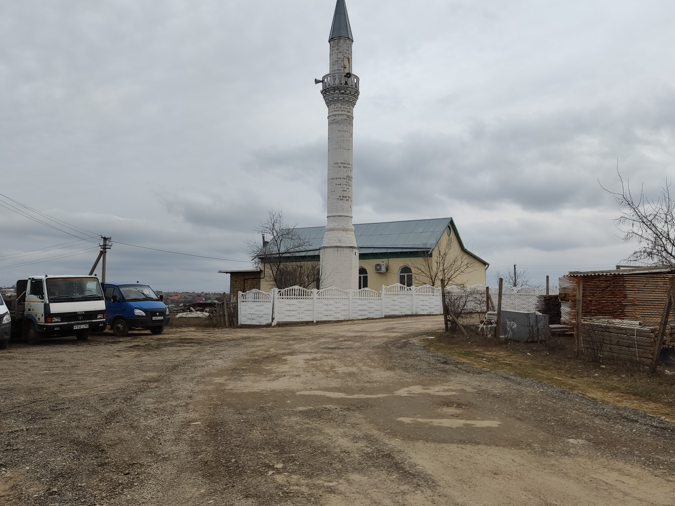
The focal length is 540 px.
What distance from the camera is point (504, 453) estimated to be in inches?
213

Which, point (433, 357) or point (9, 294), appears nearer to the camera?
point (433, 357)

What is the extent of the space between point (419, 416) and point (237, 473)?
2861mm

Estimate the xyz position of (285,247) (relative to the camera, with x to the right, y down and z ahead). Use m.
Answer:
(-4.15, -0.47, 43.46)

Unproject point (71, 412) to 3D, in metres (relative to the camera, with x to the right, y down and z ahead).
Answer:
(-3.50, 2.10, 7.31)

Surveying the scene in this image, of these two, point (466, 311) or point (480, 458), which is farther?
point (466, 311)

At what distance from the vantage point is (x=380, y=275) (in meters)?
39.0

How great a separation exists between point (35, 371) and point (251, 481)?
8.43m

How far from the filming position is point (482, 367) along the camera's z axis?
36.5ft

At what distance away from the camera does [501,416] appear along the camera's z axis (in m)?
6.95

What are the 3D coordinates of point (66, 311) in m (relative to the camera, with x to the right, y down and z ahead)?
(-8.34, 1.80, 17.04)

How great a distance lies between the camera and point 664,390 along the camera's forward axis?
8.34 meters

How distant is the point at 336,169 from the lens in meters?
29.9

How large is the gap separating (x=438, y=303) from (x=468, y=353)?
55.1 feet

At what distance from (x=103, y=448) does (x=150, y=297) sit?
50.9 feet

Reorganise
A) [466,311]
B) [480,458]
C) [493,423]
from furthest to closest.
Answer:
[466,311]
[493,423]
[480,458]

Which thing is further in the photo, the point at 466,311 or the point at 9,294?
the point at 466,311

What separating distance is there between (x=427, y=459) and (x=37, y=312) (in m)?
15.4

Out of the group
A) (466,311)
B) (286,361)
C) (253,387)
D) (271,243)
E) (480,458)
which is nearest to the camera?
(480,458)

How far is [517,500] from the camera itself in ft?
13.7

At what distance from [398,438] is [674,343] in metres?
7.38

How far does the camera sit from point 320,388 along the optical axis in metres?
8.87

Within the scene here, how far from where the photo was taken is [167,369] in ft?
36.9
